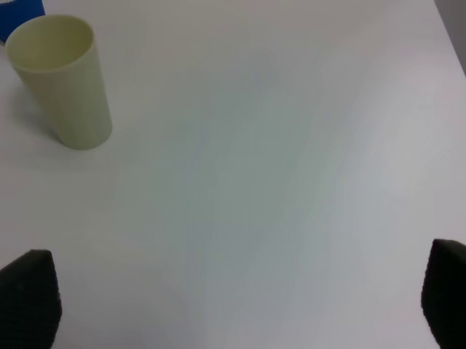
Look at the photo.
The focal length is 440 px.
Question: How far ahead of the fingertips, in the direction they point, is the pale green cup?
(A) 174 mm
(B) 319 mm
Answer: B

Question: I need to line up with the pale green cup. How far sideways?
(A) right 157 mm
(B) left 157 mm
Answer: B

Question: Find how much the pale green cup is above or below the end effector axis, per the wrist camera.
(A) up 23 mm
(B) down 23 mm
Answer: A

